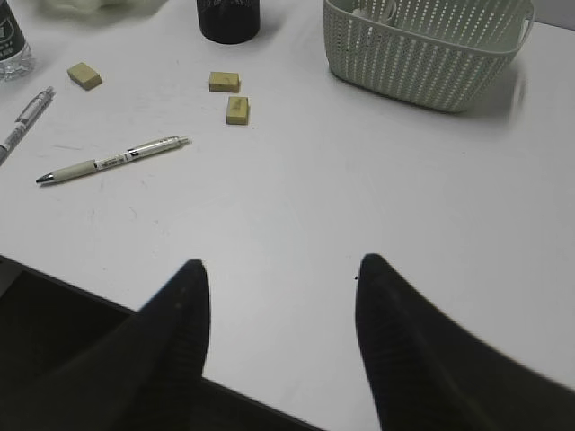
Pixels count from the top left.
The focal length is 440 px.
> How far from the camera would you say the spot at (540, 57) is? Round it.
Approximately 55 cm
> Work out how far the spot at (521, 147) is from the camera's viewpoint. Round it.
Approximately 46 cm
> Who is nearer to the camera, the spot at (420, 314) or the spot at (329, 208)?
The spot at (420, 314)
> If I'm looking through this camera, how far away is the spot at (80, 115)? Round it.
Approximately 47 cm
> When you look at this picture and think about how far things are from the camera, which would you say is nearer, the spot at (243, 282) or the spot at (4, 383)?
The spot at (243, 282)
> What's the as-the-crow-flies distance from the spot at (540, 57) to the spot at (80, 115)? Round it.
Approximately 55 cm
